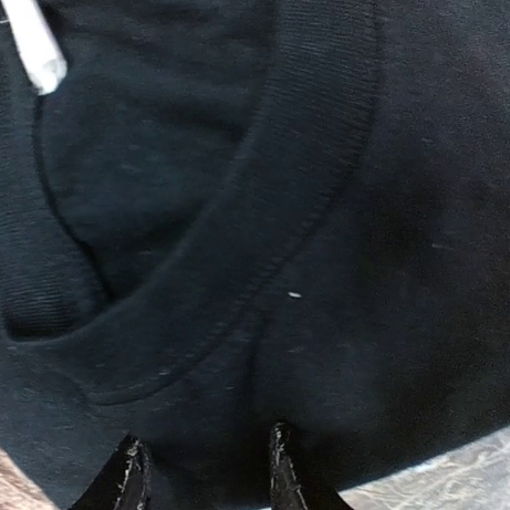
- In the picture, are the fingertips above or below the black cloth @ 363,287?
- Below.
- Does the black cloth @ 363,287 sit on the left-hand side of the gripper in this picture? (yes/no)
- No.
